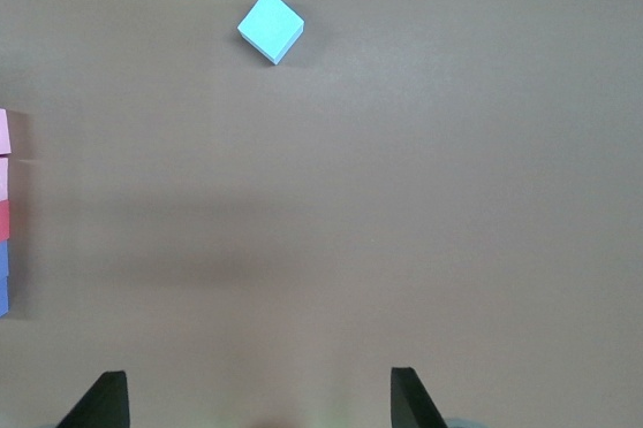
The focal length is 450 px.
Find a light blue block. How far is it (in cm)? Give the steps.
Location: (272, 28)
Endpoints: (251, 9), (292, 44)
Apparent size = √((292 − 251)² + (44 − 9)²) = 54 px
Real size ≈ 6.5 cm
Distance from the camera = focal length × real size ÷ apparent size = 450 × 6.5 ÷ 54 = 54.2 cm
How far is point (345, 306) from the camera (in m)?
0.686
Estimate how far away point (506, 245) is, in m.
0.664
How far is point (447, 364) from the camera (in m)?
0.704
